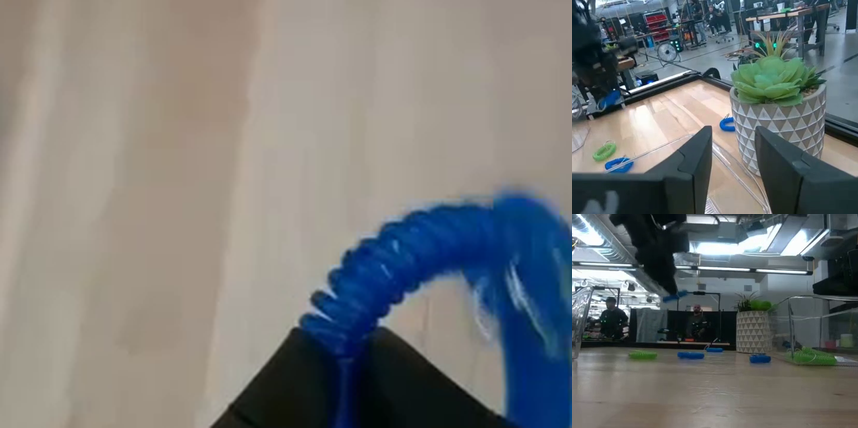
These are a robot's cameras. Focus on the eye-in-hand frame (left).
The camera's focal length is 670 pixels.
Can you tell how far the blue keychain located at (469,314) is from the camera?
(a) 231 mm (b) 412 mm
(a) 231 mm
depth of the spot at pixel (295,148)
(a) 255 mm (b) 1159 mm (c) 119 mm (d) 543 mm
(a) 255 mm
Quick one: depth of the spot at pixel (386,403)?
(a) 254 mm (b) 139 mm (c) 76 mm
(c) 76 mm
